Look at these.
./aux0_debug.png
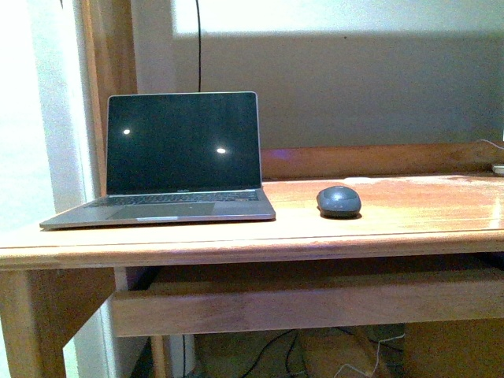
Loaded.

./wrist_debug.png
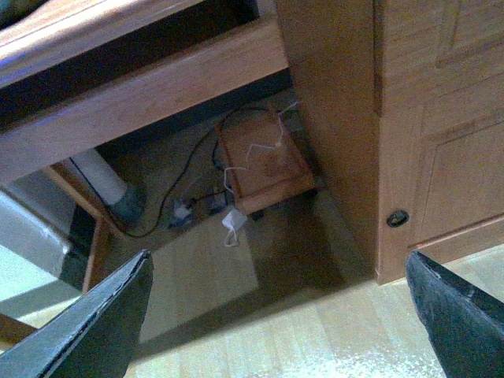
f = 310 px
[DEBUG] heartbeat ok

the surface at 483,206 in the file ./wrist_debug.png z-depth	21 inches
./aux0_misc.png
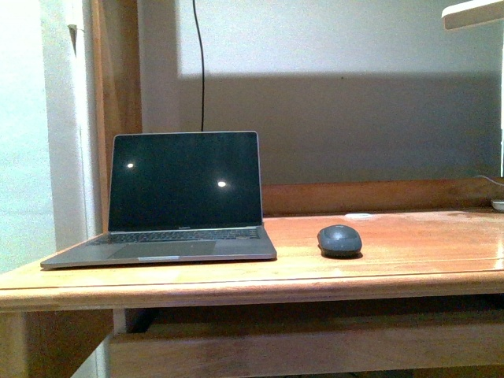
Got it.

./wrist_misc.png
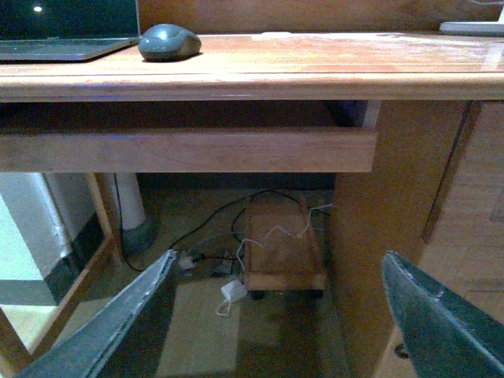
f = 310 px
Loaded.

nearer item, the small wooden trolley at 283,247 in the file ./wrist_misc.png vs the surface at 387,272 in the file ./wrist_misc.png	the surface at 387,272 in the file ./wrist_misc.png
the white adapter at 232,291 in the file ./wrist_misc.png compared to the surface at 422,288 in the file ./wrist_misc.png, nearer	the surface at 422,288 in the file ./wrist_misc.png
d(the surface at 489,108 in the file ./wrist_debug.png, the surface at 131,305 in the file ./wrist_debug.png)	18 inches
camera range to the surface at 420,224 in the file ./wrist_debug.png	21 inches
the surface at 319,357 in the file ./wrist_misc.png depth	33 inches
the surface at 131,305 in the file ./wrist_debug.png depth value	3 inches
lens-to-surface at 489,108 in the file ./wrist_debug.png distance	15 inches
